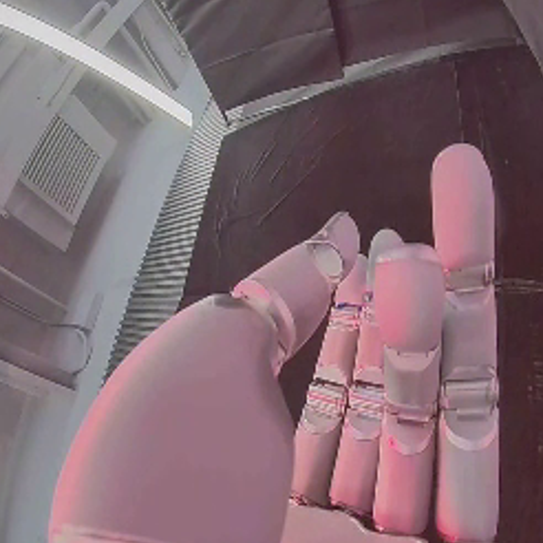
Depth estimate for the surface at (148, 54), please.
Options: 3.8 feet | 7.3 feet
=> 7.3 feet
Depth estimate for the surface at (477, 40), please.
Options: 1.4 feet | 6.9 feet | 15.1 feet | 3.1 feet
=> 3.1 feet
Depth estimate for the surface at (508, 246), please.
Options: 2.2 feet | 4.6 feet
=> 2.2 feet
